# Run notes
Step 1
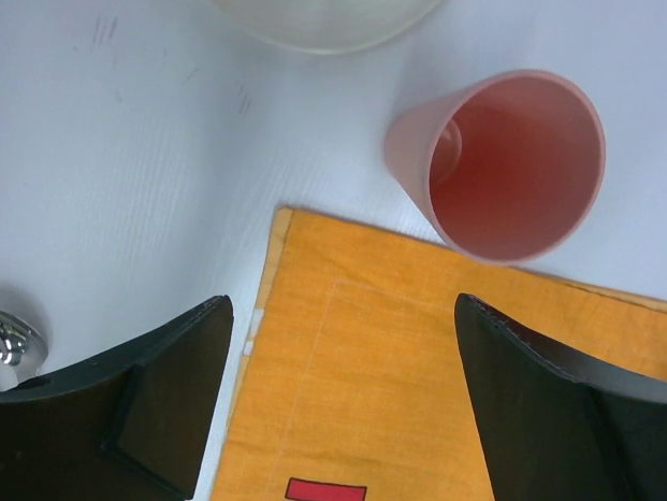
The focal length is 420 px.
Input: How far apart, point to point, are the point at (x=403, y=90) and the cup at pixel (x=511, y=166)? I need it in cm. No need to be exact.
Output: about 10 cm
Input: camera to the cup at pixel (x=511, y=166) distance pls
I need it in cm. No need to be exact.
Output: about 24 cm
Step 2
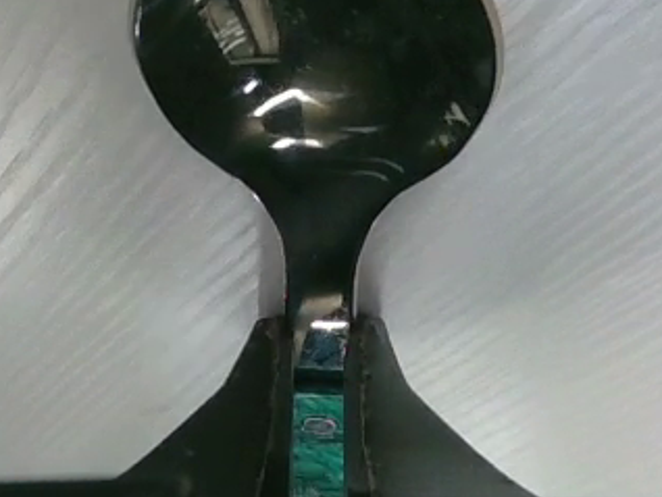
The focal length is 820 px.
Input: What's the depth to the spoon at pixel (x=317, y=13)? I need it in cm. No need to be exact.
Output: about 10 cm
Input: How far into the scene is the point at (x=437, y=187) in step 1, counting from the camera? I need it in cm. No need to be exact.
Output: about 31 cm
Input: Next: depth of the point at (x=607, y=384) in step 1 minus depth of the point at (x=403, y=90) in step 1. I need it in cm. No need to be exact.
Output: about -22 cm
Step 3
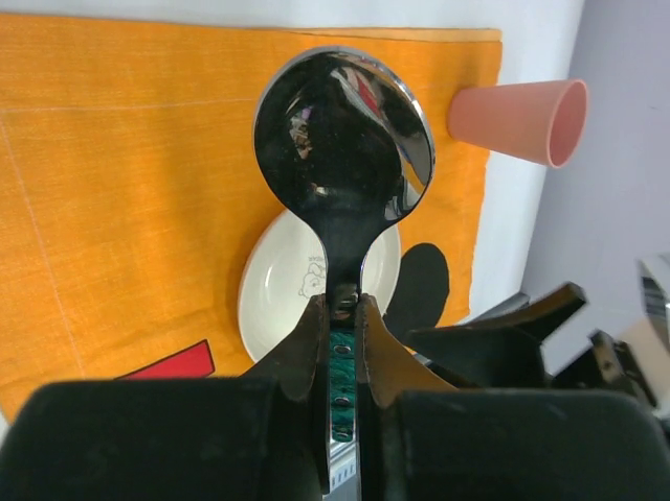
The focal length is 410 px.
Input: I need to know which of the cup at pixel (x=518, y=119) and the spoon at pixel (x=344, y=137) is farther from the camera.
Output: the cup
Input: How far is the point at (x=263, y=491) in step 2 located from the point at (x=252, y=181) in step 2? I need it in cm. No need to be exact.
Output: about 5 cm
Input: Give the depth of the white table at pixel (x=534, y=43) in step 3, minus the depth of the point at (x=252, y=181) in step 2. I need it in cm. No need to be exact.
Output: 45 cm
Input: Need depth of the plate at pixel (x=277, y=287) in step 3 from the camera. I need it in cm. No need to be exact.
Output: about 38 cm
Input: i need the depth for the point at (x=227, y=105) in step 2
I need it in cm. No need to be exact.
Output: about 10 cm
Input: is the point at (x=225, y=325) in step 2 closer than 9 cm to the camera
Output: no
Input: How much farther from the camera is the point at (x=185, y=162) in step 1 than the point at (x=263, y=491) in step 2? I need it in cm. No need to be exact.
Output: 21 cm
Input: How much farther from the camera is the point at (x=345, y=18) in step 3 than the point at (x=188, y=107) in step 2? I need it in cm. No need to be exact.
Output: 24 cm
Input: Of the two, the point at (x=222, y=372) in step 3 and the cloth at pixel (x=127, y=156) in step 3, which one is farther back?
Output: the point at (x=222, y=372) in step 3
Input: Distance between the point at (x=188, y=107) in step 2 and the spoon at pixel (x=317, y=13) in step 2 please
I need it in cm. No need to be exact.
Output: about 2 cm
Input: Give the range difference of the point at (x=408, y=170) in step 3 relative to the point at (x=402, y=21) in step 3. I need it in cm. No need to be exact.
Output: about -27 cm
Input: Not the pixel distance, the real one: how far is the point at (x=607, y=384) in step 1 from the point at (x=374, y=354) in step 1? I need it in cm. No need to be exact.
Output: about 29 cm
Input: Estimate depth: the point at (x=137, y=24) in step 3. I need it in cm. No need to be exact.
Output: about 25 cm
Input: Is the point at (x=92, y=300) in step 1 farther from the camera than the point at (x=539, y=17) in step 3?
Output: no
